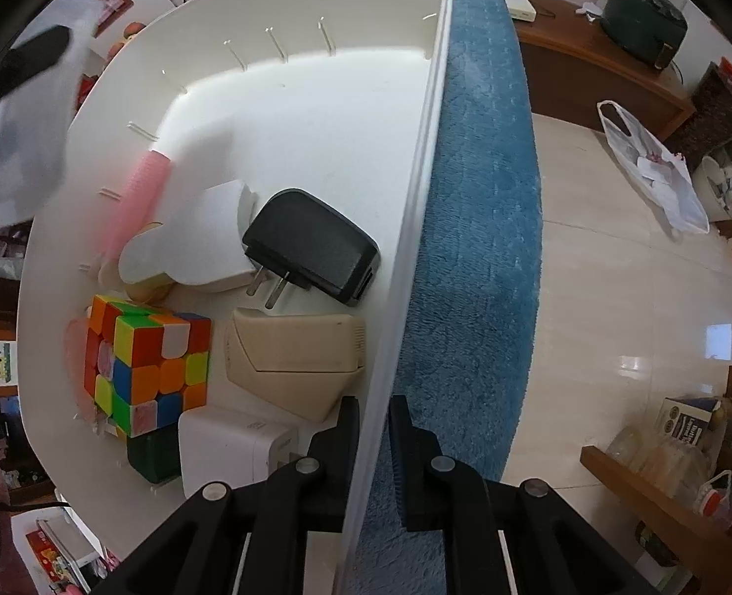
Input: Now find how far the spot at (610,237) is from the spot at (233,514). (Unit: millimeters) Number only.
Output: 1045
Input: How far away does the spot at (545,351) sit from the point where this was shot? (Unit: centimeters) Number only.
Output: 70.9
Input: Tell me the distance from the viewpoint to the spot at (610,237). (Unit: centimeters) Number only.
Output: 70.3
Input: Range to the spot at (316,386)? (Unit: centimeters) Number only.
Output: 11.7
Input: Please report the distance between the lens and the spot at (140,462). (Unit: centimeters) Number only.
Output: 11.2
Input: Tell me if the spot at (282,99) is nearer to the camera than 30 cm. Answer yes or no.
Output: yes
